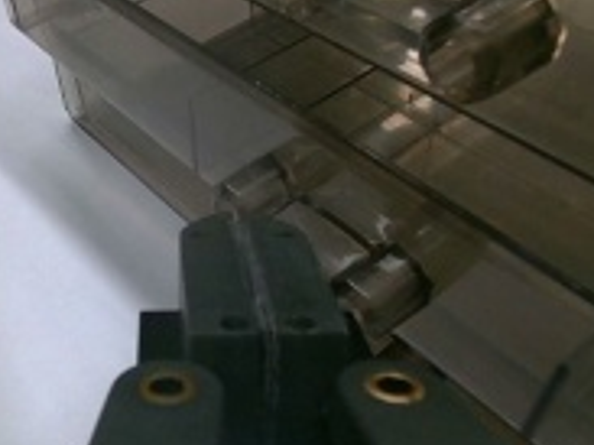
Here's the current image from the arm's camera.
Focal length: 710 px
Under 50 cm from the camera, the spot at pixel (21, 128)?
Yes
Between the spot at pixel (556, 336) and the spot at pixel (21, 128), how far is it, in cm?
Close to 17 cm.
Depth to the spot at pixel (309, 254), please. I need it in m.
About 0.09 m from the camera.
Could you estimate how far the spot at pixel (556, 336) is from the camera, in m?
I'd estimate 0.08 m.
